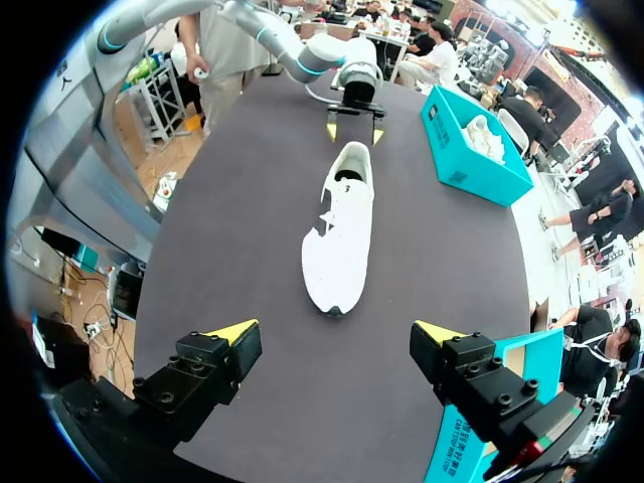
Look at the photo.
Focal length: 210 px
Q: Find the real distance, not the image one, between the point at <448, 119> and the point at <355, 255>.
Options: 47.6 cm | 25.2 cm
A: 47.6 cm
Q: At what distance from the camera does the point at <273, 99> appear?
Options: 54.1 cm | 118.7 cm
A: 54.1 cm
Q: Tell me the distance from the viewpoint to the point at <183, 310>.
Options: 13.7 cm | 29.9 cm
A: 29.9 cm
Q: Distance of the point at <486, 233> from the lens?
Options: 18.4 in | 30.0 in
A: 18.4 in
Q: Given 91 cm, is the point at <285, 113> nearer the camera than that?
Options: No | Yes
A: Yes
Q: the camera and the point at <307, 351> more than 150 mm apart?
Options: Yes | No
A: Yes
